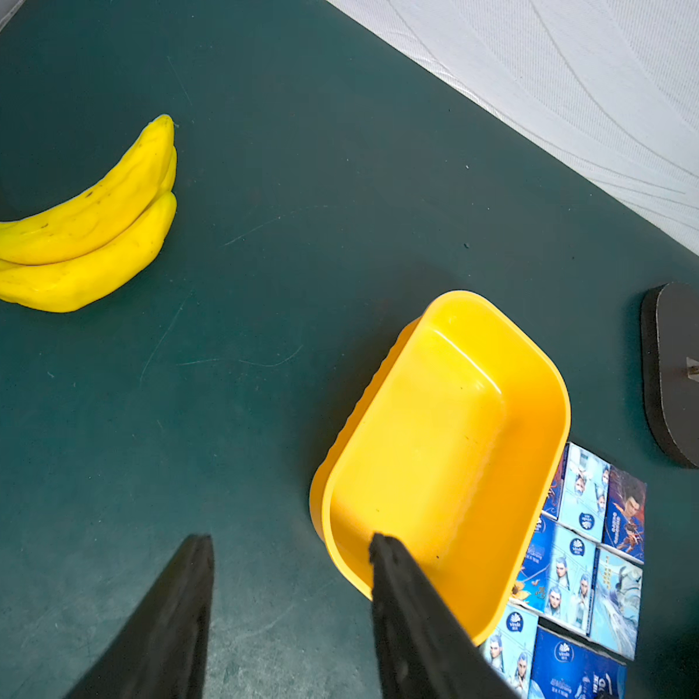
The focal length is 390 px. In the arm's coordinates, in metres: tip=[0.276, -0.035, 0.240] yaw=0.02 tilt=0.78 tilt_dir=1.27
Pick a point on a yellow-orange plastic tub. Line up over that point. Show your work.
Yellow-orange plastic tub: at (437, 472)
Spot straight below the gripper: (209, 488)
Offset right in the image: about 0.203 m
Offset up in the image: about 0.008 m
Image right, in the arm's axes = (cos(yaw), sin(yaw)) = (cos(0.02), sin(0.02)) = (1.000, 0.020)
Image up, in the arm's axes = (-sin(yaw), cos(yaw)) = (-0.020, 1.000)
Move = offset right * image right + offset up * image up = 0.203 * (1.000, 0.020) + 0.008 * (-0.020, 1.000) = (0.203, 0.012) m
Target = tip + move = (0.276, -0.035) + (0.203, 0.012) = (0.479, -0.023) m
Length of the move = sqrt(0.203^2 + 0.012^2) = 0.203 m
Lined up before moving (within 0.02 m)? 0.203 >= 0.02, so no
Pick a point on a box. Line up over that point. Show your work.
Box: at (611, 632)
Spot straight below the gripper: (209, 488)
Offset right in the image: about 0.371 m
Offset up in the image: about -0.128 m
Image right, in the arm's axes = (cos(yaw), sin(yaw)) = (cos(0.02), sin(0.02)) = (1.000, 0.020)
Image up, in the arm's axes = (-sin(yaw), cos(yaw)) = (-0.020, 1.000)
Move = offset right * image right + offset up * image up = 0.371 * (1.000, 0.020) + (-0.128) * (-0.020, 1.000) = (0.374, -0.121) m
Target = tip + move = (0.276, -0.035) + (0.374, -0.121) = (0.650, -0.156) m
Length of the move = sqrt(0.374^2 + (-0.121)^2) = 0.393 m
Lined up before moving (within 0.02 m)? 0.393 >= 0.02, so no
